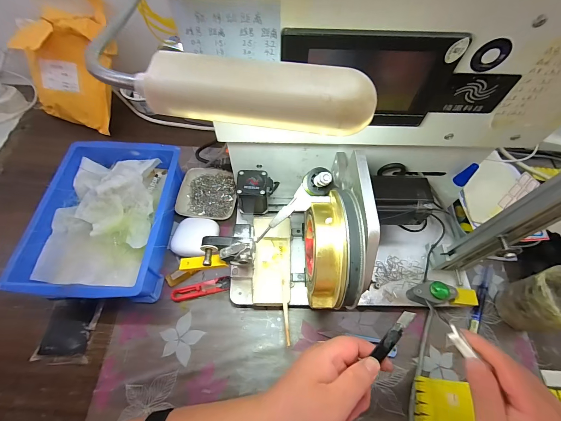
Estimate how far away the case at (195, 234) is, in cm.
42.5
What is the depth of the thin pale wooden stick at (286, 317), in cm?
35.6
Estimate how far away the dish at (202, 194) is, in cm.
47.4
